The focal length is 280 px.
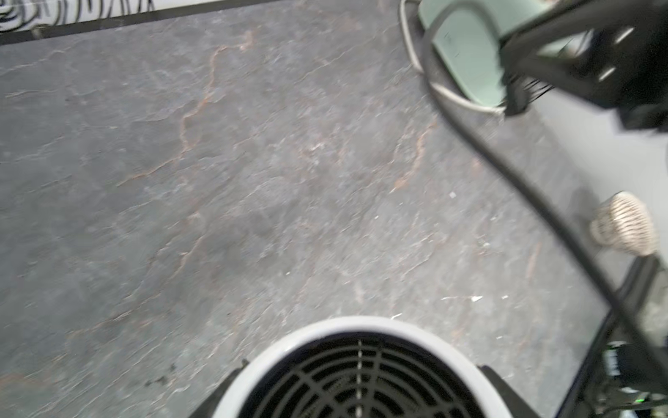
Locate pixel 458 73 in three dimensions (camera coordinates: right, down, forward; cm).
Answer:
(22.7, -22.7, 50.0)

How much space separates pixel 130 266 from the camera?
0.29 meters

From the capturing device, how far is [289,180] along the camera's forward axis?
1.200 feet

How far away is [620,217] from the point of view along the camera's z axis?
1.513ft

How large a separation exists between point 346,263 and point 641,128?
28.2cm

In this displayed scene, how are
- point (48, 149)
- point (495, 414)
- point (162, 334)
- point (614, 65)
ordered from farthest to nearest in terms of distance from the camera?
1. point (48, 149)
2. point (162, 334)
3. point (614, 65)
4. point (495, 414)

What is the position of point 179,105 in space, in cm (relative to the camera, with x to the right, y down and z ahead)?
(-17.9, -11.4, 35.7)

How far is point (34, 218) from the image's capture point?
283 mm

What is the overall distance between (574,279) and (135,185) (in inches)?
26.05

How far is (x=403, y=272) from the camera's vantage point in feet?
1.21

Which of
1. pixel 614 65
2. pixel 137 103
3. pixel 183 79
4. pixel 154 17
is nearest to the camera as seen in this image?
pixel 614 65

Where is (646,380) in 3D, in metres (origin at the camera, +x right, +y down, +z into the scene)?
(0.466, 0.240, 0.370)

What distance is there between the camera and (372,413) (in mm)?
66

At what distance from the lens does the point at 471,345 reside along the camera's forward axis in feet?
1.19

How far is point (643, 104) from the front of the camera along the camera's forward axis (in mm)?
155

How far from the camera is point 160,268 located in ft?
0.97

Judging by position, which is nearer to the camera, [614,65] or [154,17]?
[614,65]

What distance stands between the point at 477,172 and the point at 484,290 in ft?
0.62

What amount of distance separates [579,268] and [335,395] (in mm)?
603

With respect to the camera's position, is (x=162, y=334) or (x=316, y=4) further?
(x=316, y=4)

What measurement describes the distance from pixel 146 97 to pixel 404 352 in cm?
39.0

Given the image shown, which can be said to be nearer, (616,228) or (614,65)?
(614,65)

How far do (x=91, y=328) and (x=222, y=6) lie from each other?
40.4cm
